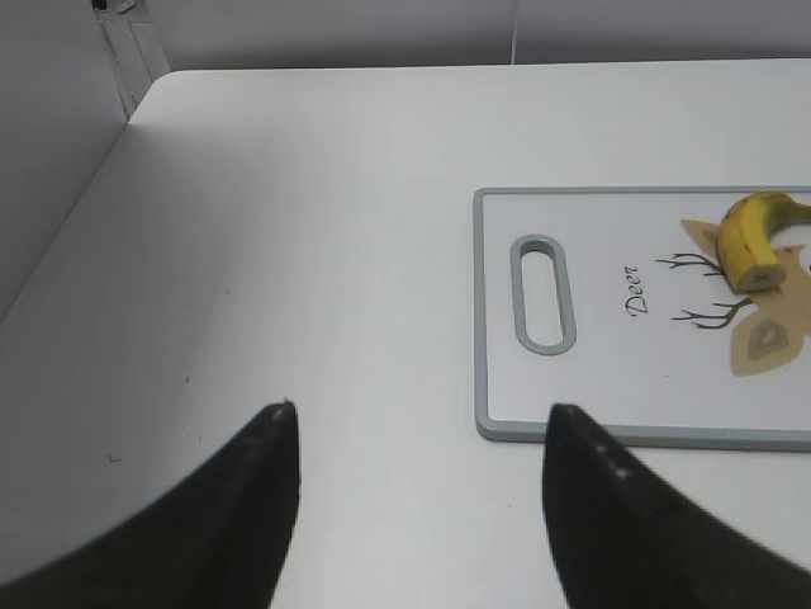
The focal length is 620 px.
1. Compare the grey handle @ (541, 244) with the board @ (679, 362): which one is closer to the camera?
the board
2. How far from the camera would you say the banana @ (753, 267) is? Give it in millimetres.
416 millimetres
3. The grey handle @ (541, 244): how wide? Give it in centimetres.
3.9 centimetres
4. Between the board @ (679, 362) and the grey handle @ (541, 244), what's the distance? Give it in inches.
5.2 inches
